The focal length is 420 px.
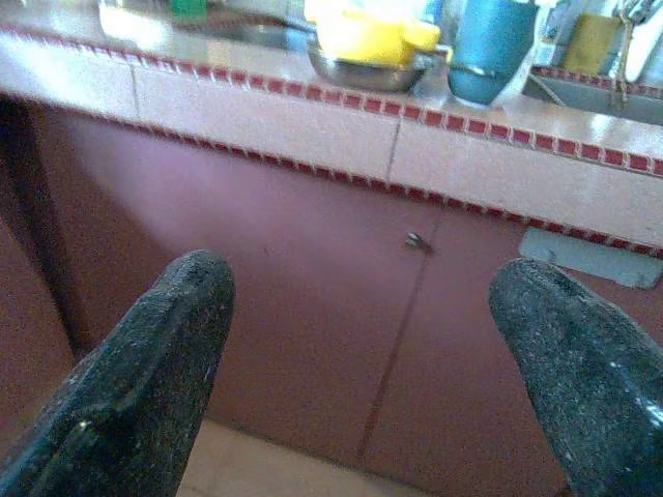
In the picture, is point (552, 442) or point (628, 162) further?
point (628, 162)

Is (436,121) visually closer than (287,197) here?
Yes

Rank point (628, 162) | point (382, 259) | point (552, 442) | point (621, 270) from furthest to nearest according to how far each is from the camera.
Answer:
1. point (382, 259)
2. point (621, 270)
3. point (628, 162)
4. point (552, 442)

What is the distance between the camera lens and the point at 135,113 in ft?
1.549

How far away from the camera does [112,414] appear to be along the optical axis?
2.14 inches

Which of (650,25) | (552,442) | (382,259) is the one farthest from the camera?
(650,25)

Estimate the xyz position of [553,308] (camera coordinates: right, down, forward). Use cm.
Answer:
(4.2, 1.2, 7.9)

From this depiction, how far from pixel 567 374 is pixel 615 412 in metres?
0.011

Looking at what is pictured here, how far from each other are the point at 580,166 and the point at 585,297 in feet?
1.124

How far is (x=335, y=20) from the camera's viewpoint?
400mm

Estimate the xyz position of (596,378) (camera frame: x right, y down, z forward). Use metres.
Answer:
(0.043, 0.021, 0.066)

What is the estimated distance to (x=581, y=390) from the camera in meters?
0.069

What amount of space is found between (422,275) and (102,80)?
1.451ft

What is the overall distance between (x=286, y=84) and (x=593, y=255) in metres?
0.372

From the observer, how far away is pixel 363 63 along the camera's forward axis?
40.9 centimetres

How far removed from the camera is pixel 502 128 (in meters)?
0.380

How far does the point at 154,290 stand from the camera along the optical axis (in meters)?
0.079

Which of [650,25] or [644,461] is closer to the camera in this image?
[644,461]

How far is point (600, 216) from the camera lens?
14.88 inches

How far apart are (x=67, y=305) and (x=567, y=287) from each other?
965mm

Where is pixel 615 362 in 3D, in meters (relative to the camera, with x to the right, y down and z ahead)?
(0.044, 0.018, 0.063)

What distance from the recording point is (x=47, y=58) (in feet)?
1.541

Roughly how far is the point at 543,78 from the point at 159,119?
68.5 cm
